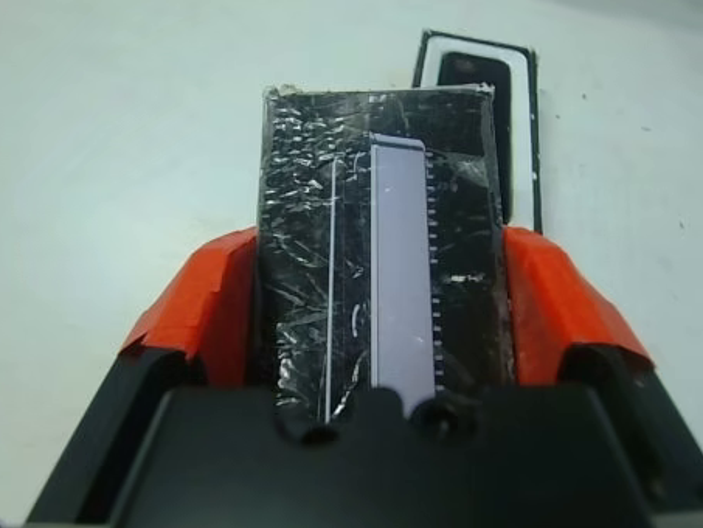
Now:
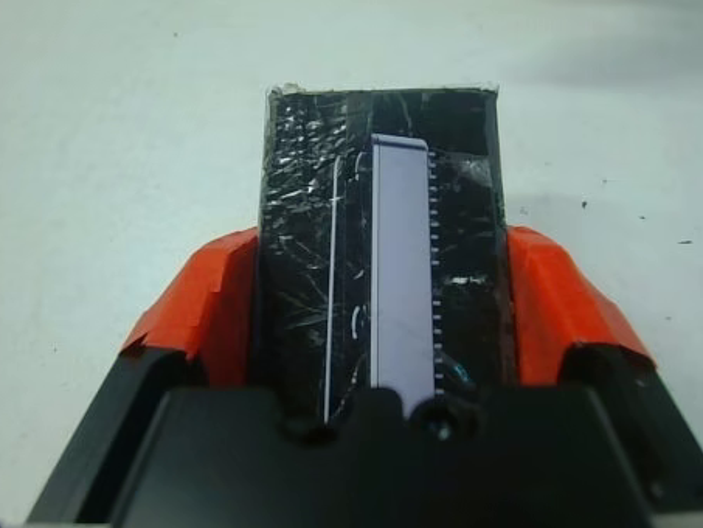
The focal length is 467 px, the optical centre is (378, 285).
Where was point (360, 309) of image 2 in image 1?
moved
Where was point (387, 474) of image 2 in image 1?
on the gripper
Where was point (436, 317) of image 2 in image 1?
moved
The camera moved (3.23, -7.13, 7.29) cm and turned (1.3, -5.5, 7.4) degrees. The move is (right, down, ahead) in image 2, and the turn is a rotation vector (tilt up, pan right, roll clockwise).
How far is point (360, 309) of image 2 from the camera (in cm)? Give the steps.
In image 1: it moved, so can't triangulate
Depth by eye ≈ 10.3 cm
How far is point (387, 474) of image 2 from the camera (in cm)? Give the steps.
In image 1: it moves with the camera, so can't triangulate
Depth by eye ≈ 5.1 cm
